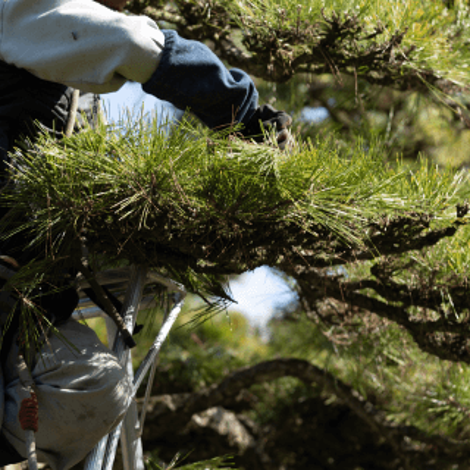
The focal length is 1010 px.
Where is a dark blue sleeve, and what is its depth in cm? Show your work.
Pixel: (201, 84)
Edges: (160, 58), (251, 113)
Apparent size = √((251 - 160)² + (113 - 58)²) = 106 px
Real size ≈ 18.7 cm
Distance = focal length × real size / apparent size = 1010 × 18.7 / 106 = 178.2 cm
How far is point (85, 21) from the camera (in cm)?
172.8
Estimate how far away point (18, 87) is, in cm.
185.6
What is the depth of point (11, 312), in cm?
177.0
